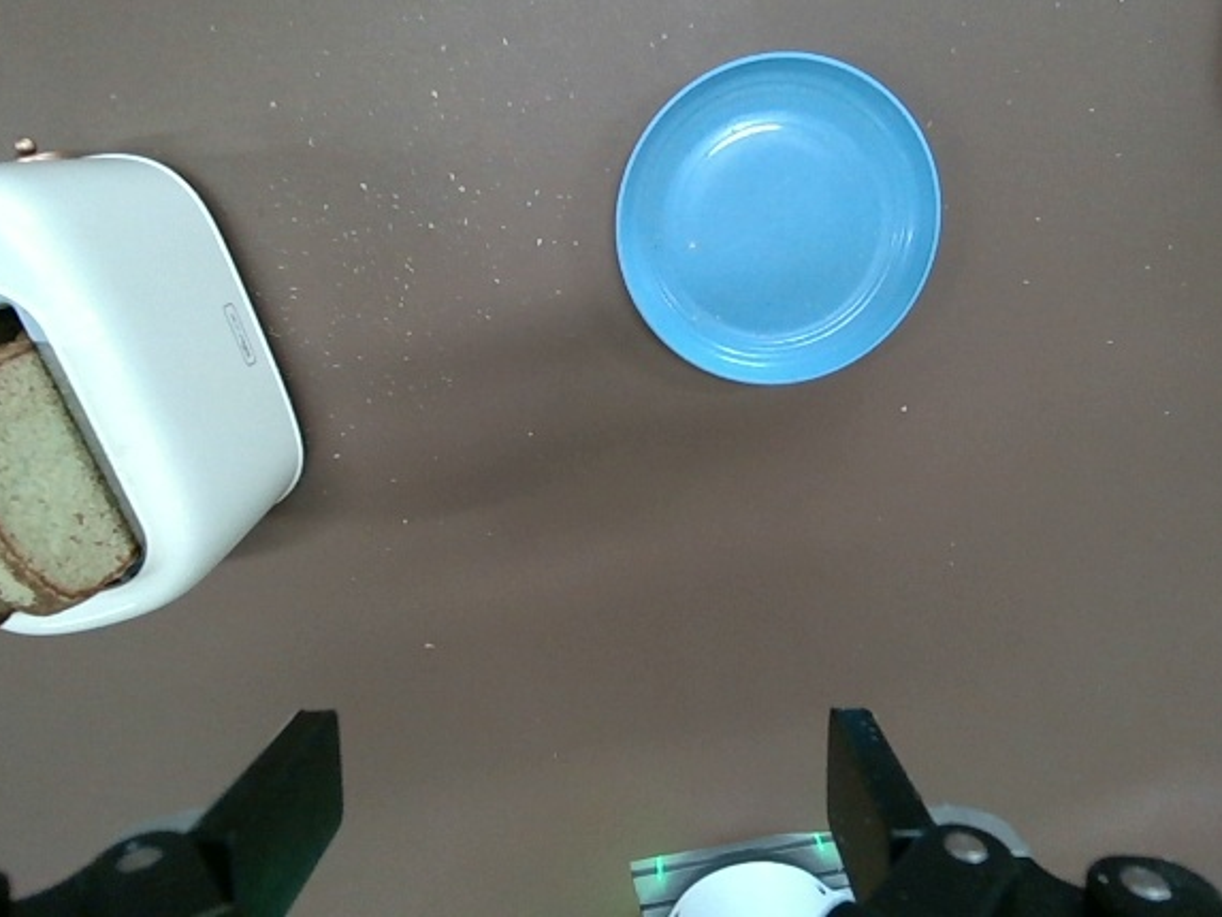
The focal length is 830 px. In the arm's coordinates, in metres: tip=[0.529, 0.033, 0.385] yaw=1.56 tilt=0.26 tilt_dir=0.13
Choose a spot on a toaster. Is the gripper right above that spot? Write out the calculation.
Toaster: pixel (90, 254)
Spot straight below the gripper: (600, 306)
Gap right in the image ≈ -0.229 m
Gap up in the image ≈ 0.062 m
Image right, in the arm's axes = (cos(yaw), sin(yaw)) = (cos(1.56), sin(1.56)) = (0.011, 1.000)
Image up, in the arm's axes = (-sin(yaw), cos(yaw)) = (-1.000, 0.011)
Move = gap right × image right + gap up × image up = -0.229 × (0.011, 1.000) + 0.062 × (-1.000, 0.011) = (-0.065, -0.228) m
Goal = tip + move = (0.529, 0.033) + (-0.065, -0.228) = (0.464, -0.195) m
Distance to move = √((-0.065)² + (-0.228)²) = 0.237 m
Lined up (within 0.02 m)? 0.237 ≥ 0.02, so no
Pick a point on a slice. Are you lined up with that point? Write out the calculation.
Slice: pixel (39, 523)
Spot straight below the gripper: (600, 306)
Gap right in the image ≈ -0.233 m
Gap up in the image ≈ -0.039 m
Image right, in the arm's axes = (cos(yaw), sin(yaw)) = (cos(1.56), sin(1.56)) = (0.011, 1.000)
Image up, in the arm's axes = (-sin(yaw), cos(yaw)) = (-1.000, 0.011)
Move = gap right × image right + gap up × image up = -0.233 × (0.011, 1.000) + (-0.039) × (-1.000, 0.011) = (0.036, -0.233) m
Goal = tip + move = (0.529, 0.033) + (0.036, -0.233) = (0.565, -0.200) m
Distance to move = √(0.036² + (-0.233)²) = 0.236 m
Lined up (within 0.02 m)? 0.236 ≥ 0.02, so no
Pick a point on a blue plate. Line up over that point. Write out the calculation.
Blue plate: pixel (777, 214)
Spot straight below the gripper: (600, 306)
Gap right in the image ≈ 0.111 m
Gap up in the image ≈ 0.057 m
Image right, in the arm's axes = (cos(yaw), sin(yaw)) = (cos(1.56), sin(1.56)) = (0.011, 1.000)
Image up, in the arm's axes = (-sin(yaw), cos(yaw)) = (-1.000, 0.011)
Move = gap right × image right + gap up × image up = 0.111 × (0.011, 1.000) + 0.057 × (-1.000, 0.011) = (-0.056, 0.112) m
Goal = tip + move = (0.529, 0.033) + (-0.056, 0.112) = (0.473, 0.145) m
Distance to move = √((-0.056)² + 0.112²) = 0.125 m
Already lined up (within 0.02 m)? 0.125 ≥ 0.02, so no
